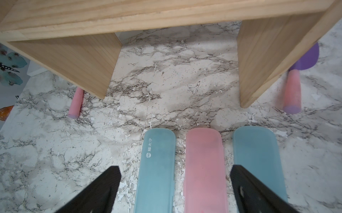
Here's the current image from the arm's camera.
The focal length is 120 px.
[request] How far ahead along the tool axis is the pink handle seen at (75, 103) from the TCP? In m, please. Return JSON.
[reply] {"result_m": 0.253}
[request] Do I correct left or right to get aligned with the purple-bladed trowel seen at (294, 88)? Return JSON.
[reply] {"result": "right"}
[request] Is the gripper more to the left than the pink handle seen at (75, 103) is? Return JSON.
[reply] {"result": false}
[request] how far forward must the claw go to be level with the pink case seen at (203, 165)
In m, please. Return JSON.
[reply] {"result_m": 0.102}
